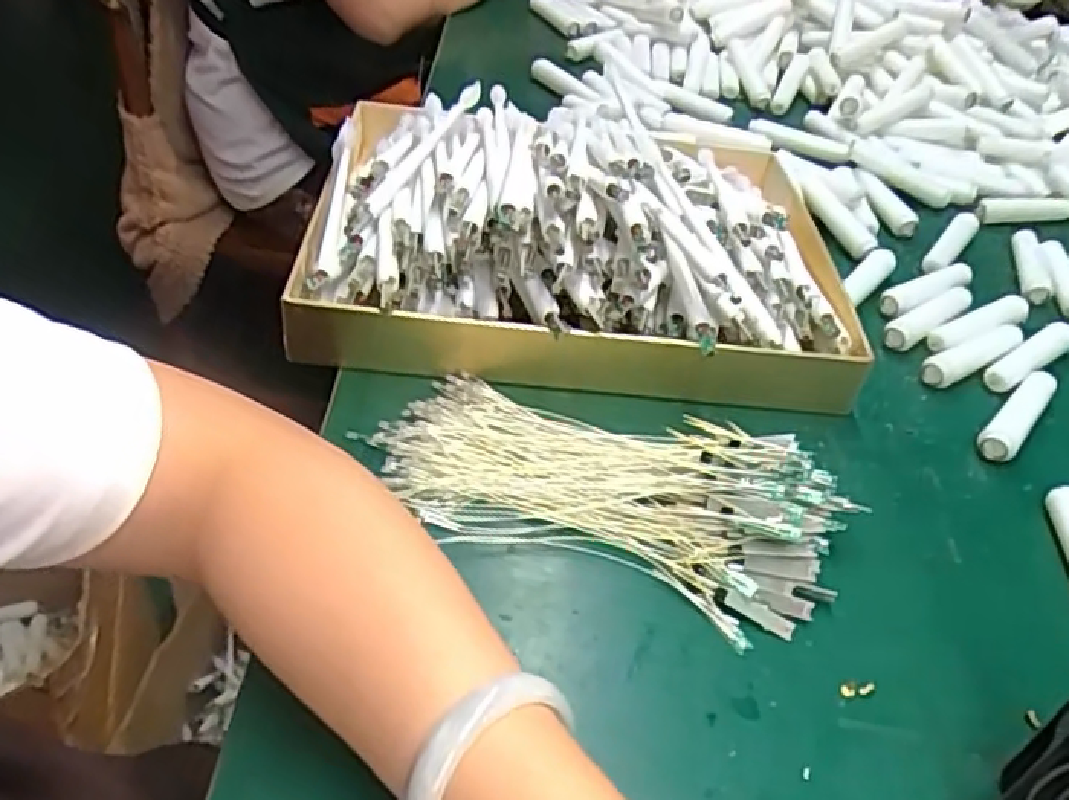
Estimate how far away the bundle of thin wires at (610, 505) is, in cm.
40.5
